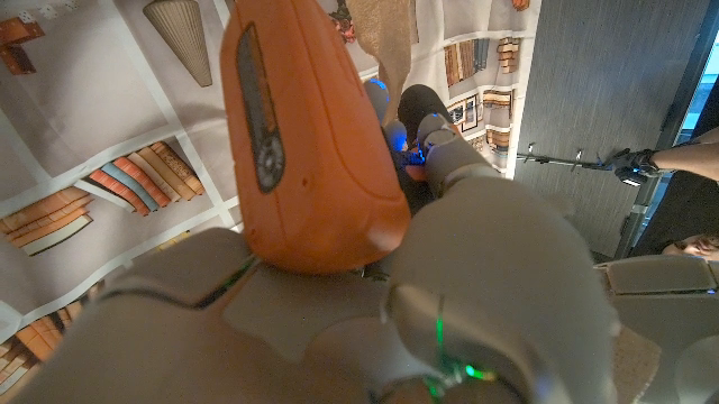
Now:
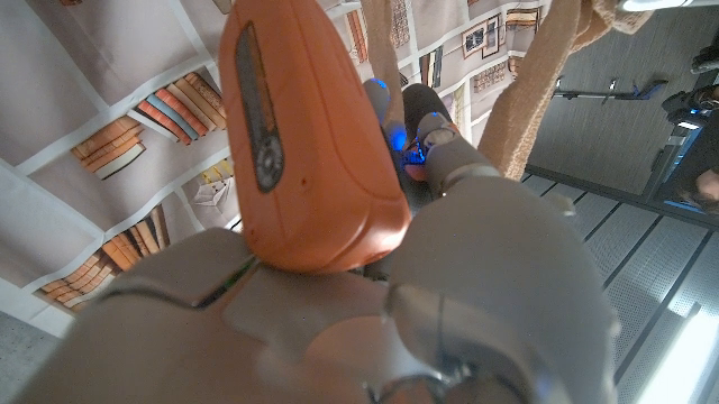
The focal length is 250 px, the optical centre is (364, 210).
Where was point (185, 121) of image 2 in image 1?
[145, 191]
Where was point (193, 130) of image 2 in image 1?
[153, 201]
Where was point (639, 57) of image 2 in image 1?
[600, 133]
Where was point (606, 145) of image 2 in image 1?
[577, 208]
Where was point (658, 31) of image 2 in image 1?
[615, 111]
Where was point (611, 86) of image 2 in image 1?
[578, 156]
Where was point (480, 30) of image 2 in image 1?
[459, 108]
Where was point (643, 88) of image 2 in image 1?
[605, 160]
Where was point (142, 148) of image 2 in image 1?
[87, 220]
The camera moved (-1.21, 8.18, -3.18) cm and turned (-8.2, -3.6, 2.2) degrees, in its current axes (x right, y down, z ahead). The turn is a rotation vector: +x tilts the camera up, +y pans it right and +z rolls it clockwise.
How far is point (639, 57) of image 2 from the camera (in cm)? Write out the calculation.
In image 1: (600, 133)
Lens distortion: small, but non-square pixels can throw off triangulation
Depth ≈ 136.5 cm
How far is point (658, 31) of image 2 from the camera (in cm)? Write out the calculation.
In image 1: (615, 111)
Lens distortion: small, but non-square pixels can throw off triangulation
Depth ≈ 127.1 cm
